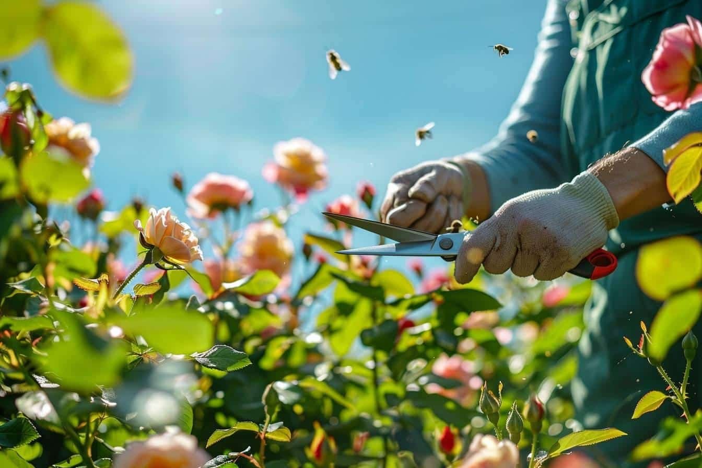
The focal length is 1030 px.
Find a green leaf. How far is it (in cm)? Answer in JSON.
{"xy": [170, 328], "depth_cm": 55.4}
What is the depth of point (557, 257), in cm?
103.0
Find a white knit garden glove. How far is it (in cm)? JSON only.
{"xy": [541, 232], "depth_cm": 101.5}
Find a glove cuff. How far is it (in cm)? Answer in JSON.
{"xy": [594, 197], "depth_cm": 105.2}
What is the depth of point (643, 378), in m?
1.269
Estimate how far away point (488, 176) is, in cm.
139.5
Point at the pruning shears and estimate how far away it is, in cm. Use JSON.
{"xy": [449, 246], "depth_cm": 105.4}
